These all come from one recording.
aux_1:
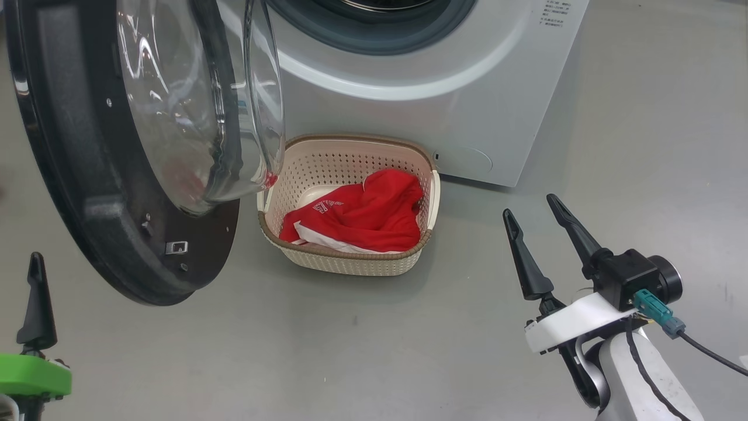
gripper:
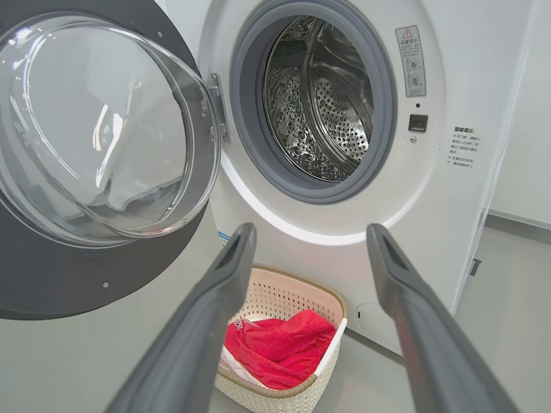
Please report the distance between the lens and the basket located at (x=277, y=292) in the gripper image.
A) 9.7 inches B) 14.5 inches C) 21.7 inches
C
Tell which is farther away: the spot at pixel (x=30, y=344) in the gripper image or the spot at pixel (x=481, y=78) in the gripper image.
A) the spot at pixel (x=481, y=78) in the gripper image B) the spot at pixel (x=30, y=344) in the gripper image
B
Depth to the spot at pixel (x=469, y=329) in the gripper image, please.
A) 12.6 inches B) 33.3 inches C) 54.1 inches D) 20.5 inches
D
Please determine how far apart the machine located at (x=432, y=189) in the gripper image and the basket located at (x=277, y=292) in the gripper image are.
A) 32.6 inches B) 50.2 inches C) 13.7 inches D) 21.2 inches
C
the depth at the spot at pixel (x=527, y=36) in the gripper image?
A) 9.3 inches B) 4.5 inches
A
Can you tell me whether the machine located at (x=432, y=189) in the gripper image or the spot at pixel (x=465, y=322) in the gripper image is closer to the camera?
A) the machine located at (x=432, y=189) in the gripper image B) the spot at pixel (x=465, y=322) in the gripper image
A
